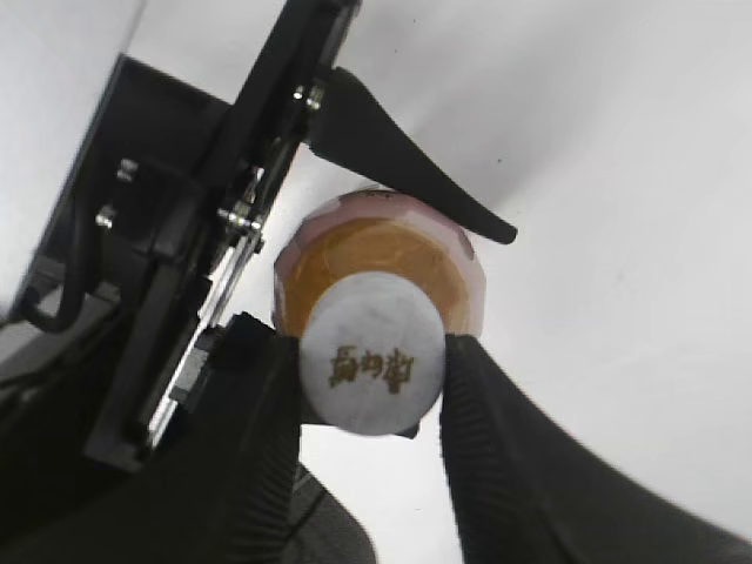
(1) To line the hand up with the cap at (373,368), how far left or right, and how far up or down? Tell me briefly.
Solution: 0.0 centimetres left and 0.9 centimetres up.
